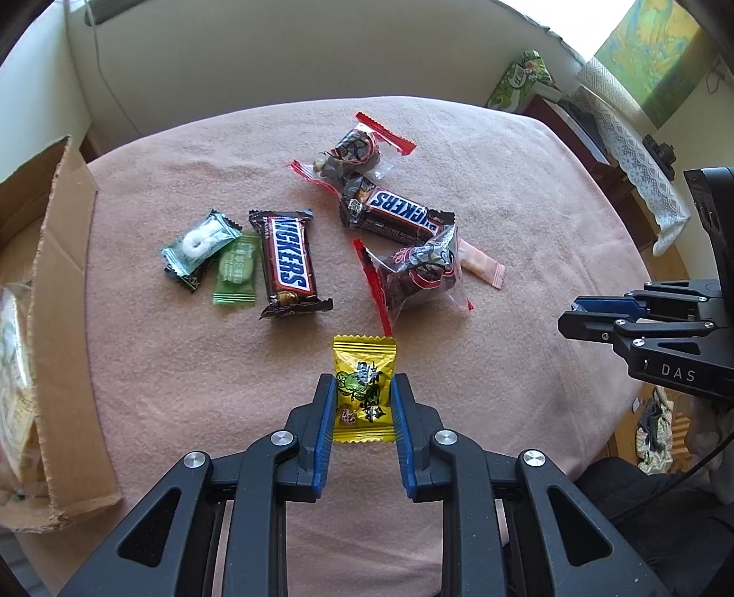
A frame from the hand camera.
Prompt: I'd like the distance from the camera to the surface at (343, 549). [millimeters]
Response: 110

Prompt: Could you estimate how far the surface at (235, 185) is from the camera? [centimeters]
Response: 18.3

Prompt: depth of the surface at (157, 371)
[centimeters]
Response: 12.6

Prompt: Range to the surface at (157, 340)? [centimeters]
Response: 13.2

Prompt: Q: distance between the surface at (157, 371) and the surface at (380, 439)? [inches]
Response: 4.8

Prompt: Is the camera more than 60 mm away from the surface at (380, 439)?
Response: yes

